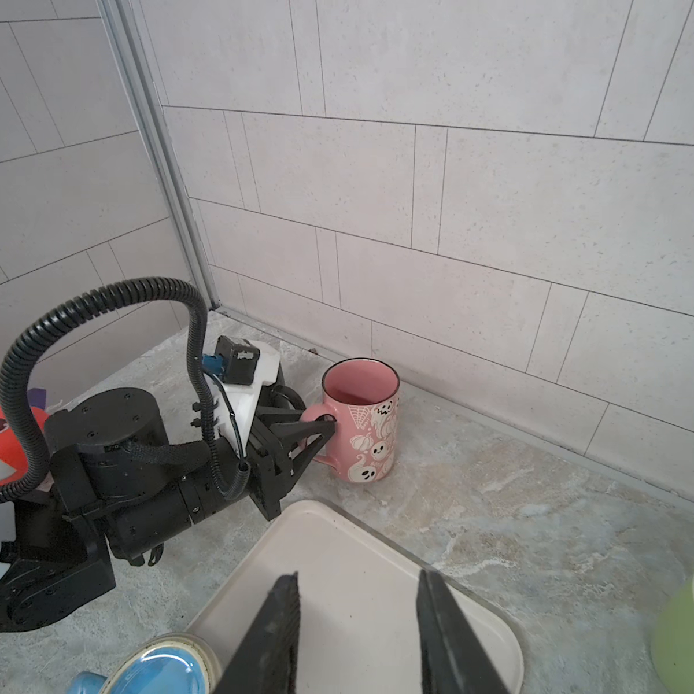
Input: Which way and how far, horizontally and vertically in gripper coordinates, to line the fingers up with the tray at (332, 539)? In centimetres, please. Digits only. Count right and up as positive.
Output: (-3.4, -27.0)
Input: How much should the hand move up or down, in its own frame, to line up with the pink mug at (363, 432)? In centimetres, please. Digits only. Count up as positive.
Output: -15.7
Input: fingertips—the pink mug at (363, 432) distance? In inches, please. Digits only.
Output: 12.7
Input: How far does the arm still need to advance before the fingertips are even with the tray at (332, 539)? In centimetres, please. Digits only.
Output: 24.9
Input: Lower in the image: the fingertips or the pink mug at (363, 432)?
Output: the fingertips
